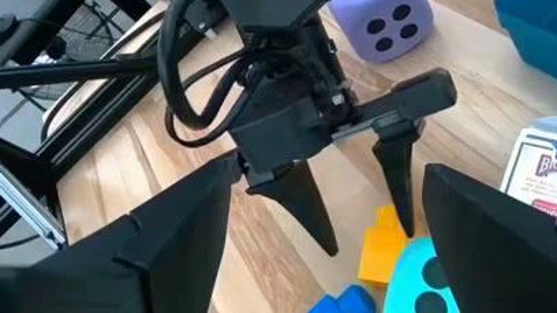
Compared with the jaws, the purple die seen at x=381, y=7 is off to the right.
The image puts the purple die seen at x=381, y=7 at a depth of 385 mm.
